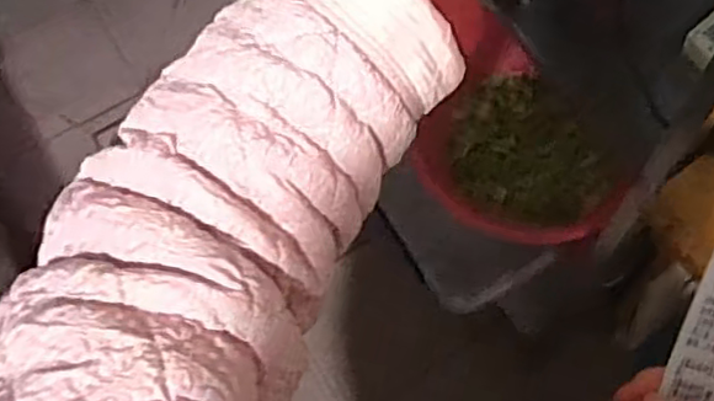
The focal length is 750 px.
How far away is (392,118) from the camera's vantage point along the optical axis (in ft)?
1.164

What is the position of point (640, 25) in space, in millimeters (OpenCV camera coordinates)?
(364, -227, 903)

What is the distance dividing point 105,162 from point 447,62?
152 mm

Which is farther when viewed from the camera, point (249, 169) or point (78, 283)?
point (249, 169)

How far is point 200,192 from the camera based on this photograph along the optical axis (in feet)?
1.033

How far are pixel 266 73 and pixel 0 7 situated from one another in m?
1.869

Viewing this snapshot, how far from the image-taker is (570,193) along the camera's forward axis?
0.968 metres

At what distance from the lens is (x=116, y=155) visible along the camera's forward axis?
0.326 m

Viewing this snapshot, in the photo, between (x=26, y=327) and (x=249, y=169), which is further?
(x=249, y=169)

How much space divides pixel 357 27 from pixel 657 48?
687mm

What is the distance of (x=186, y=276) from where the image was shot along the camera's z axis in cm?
29.1

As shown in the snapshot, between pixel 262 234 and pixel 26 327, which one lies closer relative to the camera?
pixel 26 327

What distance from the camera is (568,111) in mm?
970

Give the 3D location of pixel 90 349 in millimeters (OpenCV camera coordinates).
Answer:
(-81, 48, 267)

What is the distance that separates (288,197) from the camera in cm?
32.9

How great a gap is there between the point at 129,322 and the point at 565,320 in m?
1.135

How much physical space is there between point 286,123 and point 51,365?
0.127 metres

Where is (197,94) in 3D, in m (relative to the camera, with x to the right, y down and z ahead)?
(-0.060, -0.043, 0.325)

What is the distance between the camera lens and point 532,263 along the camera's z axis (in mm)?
1320

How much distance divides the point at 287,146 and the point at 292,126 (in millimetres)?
12

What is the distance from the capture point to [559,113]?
97.5 cm
